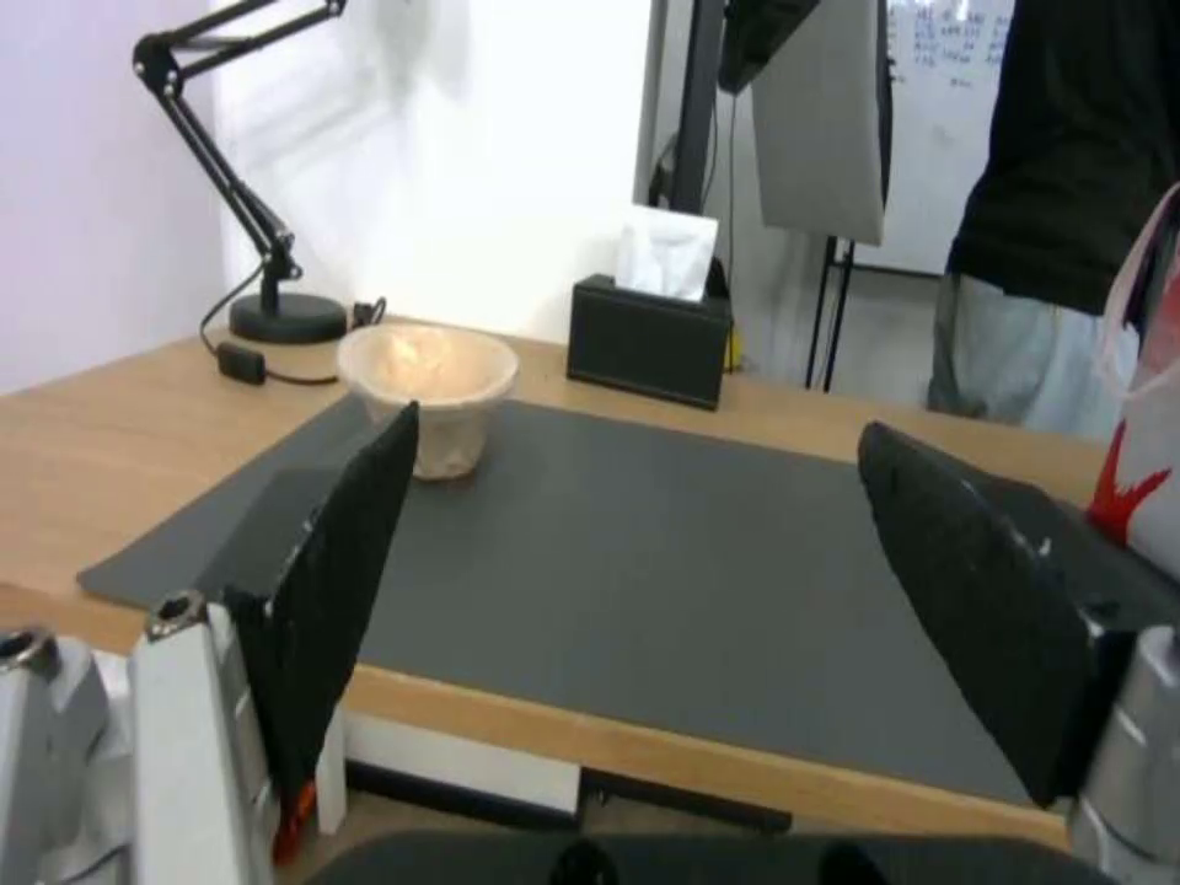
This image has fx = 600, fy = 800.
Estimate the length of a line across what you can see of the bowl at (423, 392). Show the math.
True span: about 13.9 cm
Edges: (337, 353), (486, 421)
Span in pixels = sqrt((486 - 337)^2 + (421 - 353)^2) = 164 px
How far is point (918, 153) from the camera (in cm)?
251.9
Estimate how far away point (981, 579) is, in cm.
9.4
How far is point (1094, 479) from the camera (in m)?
0.727
